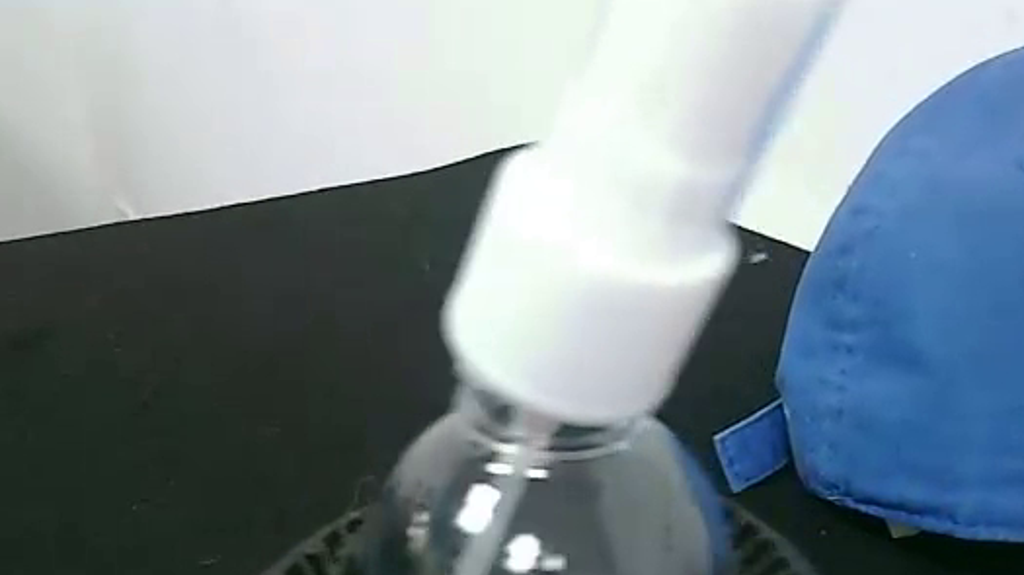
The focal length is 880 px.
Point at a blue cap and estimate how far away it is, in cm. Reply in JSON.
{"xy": [989, 344], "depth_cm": 20.8}
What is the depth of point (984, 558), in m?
0.208
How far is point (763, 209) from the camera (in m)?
0.465
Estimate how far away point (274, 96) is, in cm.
73.9
